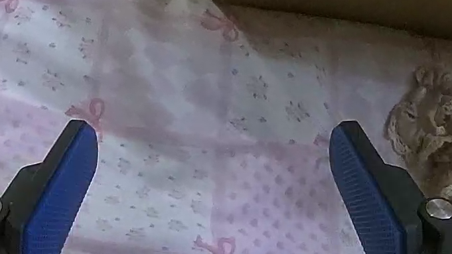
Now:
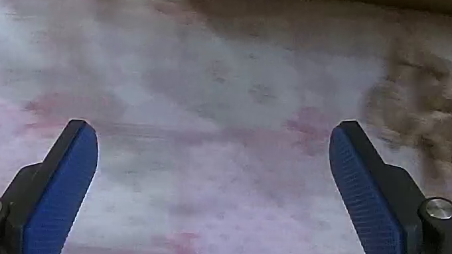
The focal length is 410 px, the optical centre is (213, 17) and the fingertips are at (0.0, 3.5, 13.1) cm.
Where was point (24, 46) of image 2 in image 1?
[69, 52]
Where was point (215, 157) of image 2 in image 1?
[251, 168]
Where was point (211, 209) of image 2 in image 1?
[245, 217]
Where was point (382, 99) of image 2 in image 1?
[399, 118]
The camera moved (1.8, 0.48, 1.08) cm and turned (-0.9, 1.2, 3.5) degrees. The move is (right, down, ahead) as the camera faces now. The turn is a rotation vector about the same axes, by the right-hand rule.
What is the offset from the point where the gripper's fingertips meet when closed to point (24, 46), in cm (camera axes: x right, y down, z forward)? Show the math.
In image 1: (69, 52)
Lens distortion: too large to triangulate
Depth ≈ 19.5 cm
Right of the camera ≈ -9.7 cm
Down from the camera ≈ 1.5 cm
Offset = (right, down, depth) − fingertips = (-9.7, 1.5, 19.5) − (0.0, 3.5, 13.1) = (-9.7, -2.0, 6.4) cm
Between the fingers? no
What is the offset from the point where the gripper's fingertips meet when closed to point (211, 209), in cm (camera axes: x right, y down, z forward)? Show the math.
In image 1: (245, 217)
Lens distortion: too large to triangulate
Depth ≈ 16.9 cm
Right of the camera ≈ -0.1 cm
Down from the camera ≈ 8.6 cm
Offset = (right, down, depth) − fingertips = (-0.1, 8.6, 16.9) − (0.0, 3.5, 13.1) = (-0.1, 5.1, 3.8) cm
Between the fingers? no
